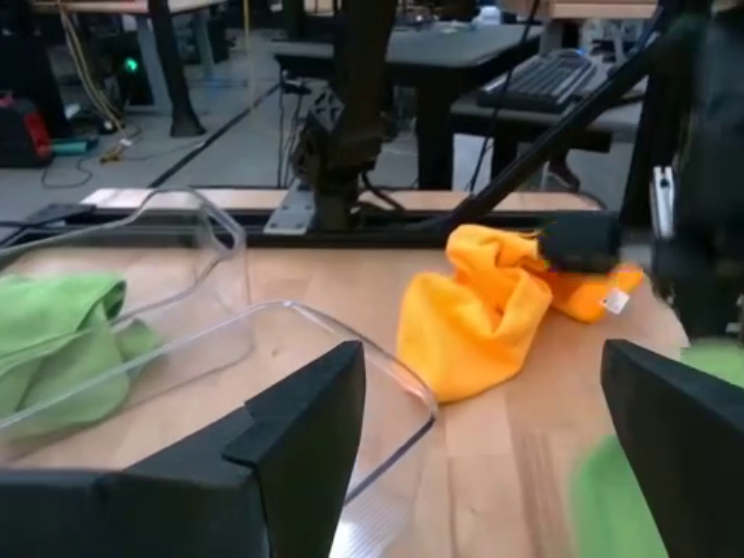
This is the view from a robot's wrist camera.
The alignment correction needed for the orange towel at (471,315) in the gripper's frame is 1.9 centimetres to the right and 11.6 centimetres down.
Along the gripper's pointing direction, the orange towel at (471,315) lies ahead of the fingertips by 29.7 centimetres.
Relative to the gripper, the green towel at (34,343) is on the left.
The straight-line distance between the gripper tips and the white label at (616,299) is 39.0 centimetres.
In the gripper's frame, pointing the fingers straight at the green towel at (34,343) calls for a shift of 30.1 centimetres to the left and 10.7 centimetres down.
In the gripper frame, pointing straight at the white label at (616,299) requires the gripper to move down.
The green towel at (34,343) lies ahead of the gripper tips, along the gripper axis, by 22.5 centimetres.
